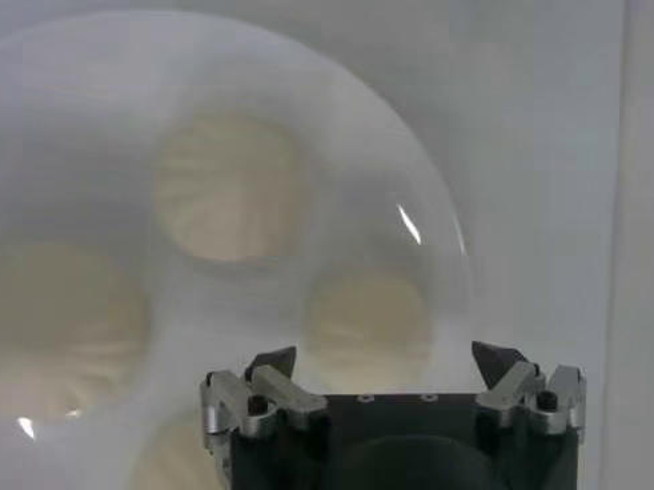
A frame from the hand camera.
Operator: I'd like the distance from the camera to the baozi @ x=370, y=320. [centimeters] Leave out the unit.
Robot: 27.6
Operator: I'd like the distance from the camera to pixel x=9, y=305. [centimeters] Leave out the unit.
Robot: 21.6
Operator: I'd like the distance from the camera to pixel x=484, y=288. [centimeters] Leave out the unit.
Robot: 30.7
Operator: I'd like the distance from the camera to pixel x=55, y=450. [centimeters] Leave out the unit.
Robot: 22.4
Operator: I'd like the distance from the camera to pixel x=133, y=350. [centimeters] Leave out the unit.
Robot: 23.5
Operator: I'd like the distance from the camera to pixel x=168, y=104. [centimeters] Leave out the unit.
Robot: 23.5
